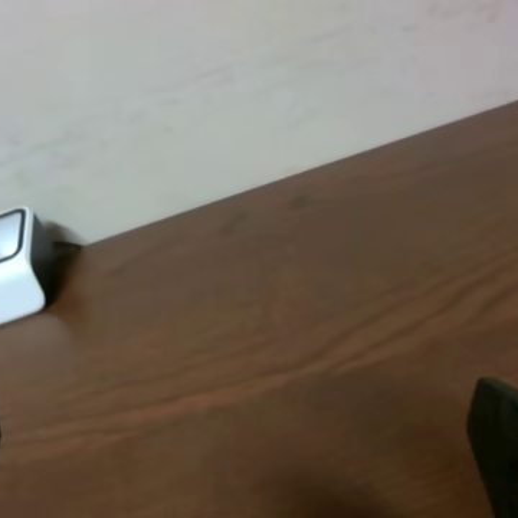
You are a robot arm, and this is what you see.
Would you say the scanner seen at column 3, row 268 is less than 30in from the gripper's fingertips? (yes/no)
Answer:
Yes.
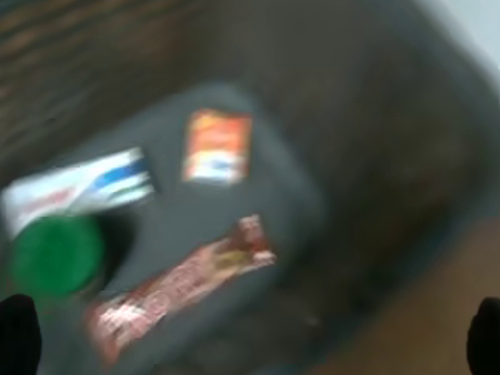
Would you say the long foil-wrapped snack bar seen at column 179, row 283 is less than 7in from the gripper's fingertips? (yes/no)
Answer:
No.
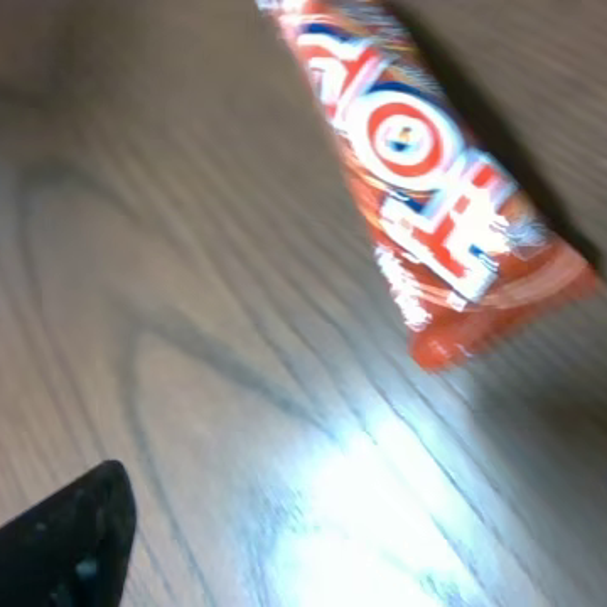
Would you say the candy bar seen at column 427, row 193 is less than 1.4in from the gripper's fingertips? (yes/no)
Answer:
No.
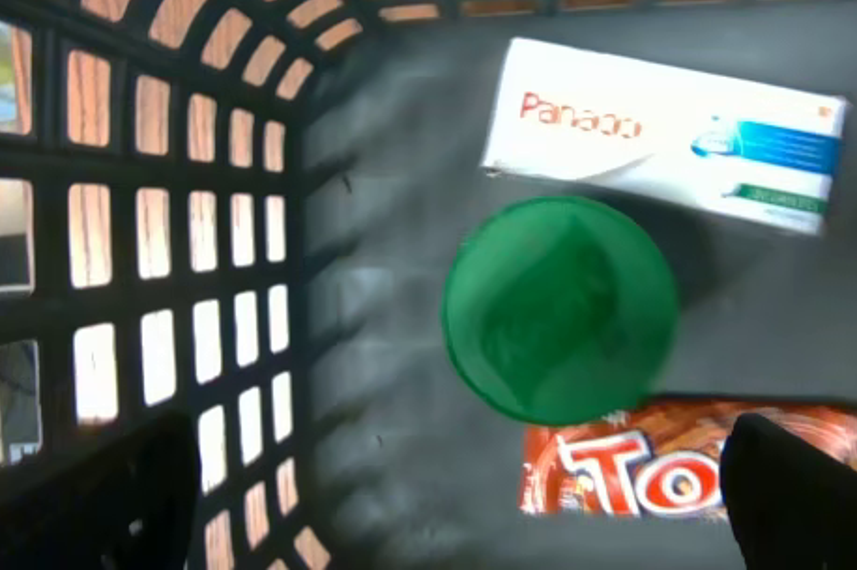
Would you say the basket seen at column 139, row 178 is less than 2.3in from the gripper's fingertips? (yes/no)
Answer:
No.
